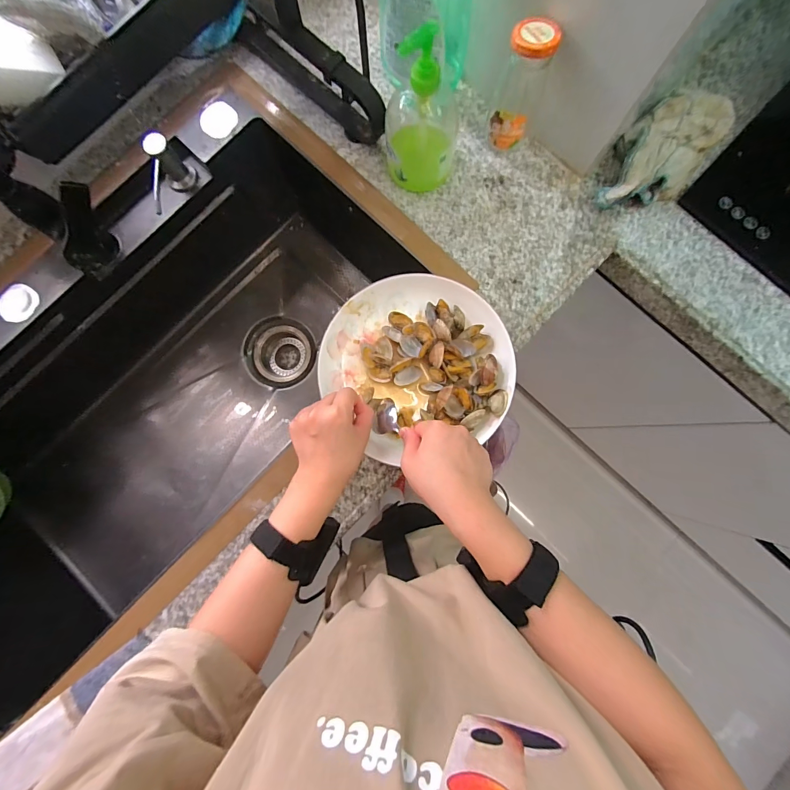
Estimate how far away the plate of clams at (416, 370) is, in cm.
42.8
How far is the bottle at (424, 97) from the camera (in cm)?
40.7
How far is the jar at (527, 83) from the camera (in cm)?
42.9
